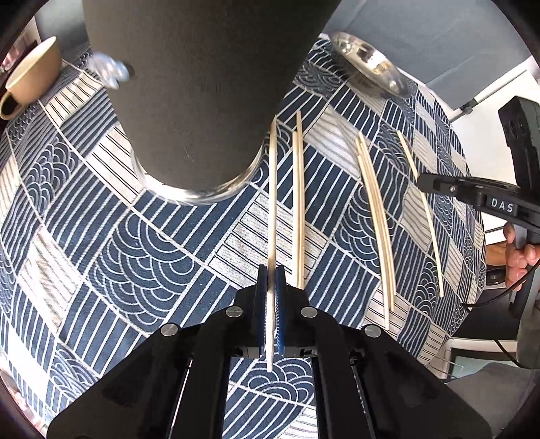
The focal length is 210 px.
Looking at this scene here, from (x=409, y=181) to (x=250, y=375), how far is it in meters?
0.293

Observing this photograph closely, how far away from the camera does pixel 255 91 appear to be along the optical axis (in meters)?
0.071

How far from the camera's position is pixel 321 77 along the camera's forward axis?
0.766 ft

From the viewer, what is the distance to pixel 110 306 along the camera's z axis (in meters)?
0.114

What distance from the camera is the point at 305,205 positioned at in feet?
0.585

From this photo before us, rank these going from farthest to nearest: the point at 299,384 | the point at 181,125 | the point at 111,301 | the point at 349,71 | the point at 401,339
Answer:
the point at 349,71, the point at 401,339, the point at 299,384, the point at 111,301, the point at 181,125

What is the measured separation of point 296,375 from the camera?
0.468ft

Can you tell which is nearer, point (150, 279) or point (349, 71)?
point (150, 279)

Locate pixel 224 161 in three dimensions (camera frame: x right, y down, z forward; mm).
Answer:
(-26, -35, 119)

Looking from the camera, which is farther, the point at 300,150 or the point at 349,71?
the point at 349,71

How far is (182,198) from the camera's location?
0.490 ft

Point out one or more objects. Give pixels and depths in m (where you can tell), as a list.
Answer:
- tall black holder (192, 101): 0.064 m
- tan cup (27, 78)
- pale wooden chopstick (272, 209)

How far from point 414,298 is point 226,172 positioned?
0.839 feet

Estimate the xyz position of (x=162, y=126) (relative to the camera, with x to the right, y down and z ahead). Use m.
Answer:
(-0.046, -0.040, 0.075)

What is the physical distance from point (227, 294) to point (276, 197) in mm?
86

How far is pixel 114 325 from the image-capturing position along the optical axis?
11.1 cm

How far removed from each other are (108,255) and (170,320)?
0.069 metres

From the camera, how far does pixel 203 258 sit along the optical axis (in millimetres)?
145
